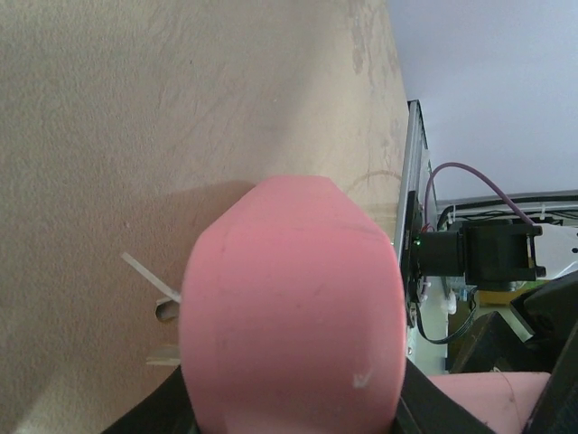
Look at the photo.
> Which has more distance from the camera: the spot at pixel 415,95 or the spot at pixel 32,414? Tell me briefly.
The spot at pixel 415,95, by depth.
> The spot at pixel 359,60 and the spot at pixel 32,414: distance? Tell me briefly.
Looks like 35.4 centimeters.
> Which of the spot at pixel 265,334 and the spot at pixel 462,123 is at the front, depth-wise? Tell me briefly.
Should be the spot at pixel 265,334.
